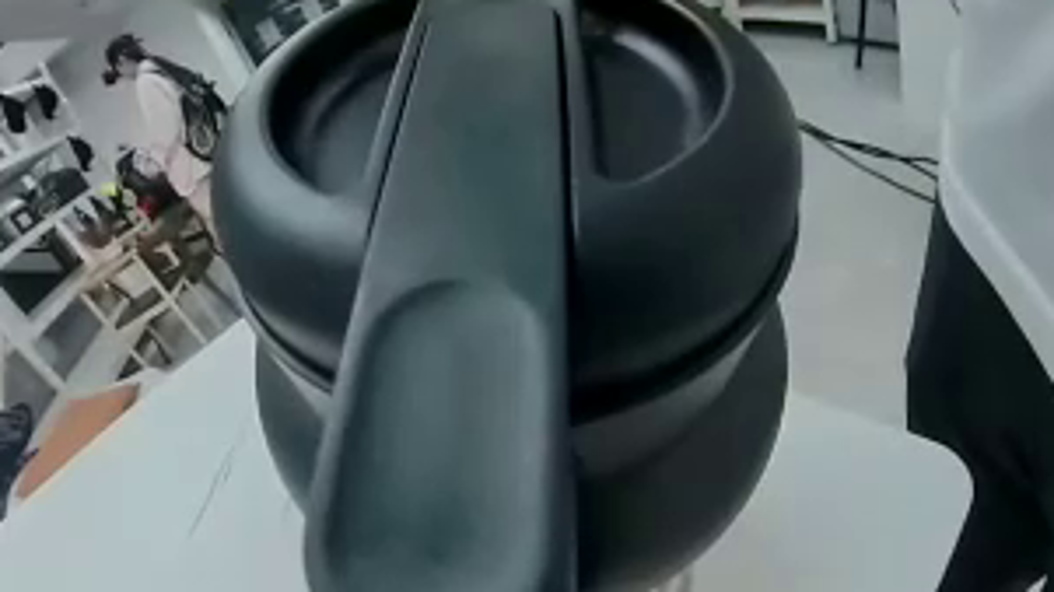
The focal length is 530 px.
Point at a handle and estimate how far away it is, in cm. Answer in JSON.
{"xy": [439, 523], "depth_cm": 6.6}
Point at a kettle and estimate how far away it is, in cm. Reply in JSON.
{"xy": [509, 201], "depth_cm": 7.4}
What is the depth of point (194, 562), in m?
0.35
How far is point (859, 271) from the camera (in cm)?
138.5
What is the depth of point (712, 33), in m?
0.09
